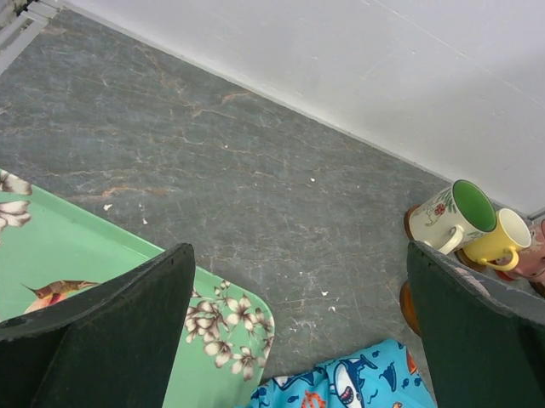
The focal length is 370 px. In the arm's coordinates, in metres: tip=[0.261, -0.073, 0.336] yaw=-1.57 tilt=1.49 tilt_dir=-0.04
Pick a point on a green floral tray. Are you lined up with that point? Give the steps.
Green floral tray: at (28, 250)
Going straight down, the gripper lands at: (163, 376)
Error right in the picture ≈ -0.162 m
Error up in the picture ≈ 0.112 m
Picture right, in the arm's axes = (cos(yaw), sin(yaw)) = (cos(-1.57), sin(-1.57)) = (0.001, -1.000)
Picture up, in the arm's axes = (-sin(yaw), cos(yaw)) = (1.000, 0.001)
Move = error right × picture right + error up × picture up = -0.162 × (0.001, -1.000) + 0.112 × (1.000, 0.001) = (0.112, 0.162) m
New position = tip + move = (0.261, -0.073) + (0.112, 0.162) = (0.373, 0.089) m
Distance to move = √(0.112² + 0.162²) = 0.197 m
Lined up (within 0.02 m)? 0.197 ≥ 0.02, so no
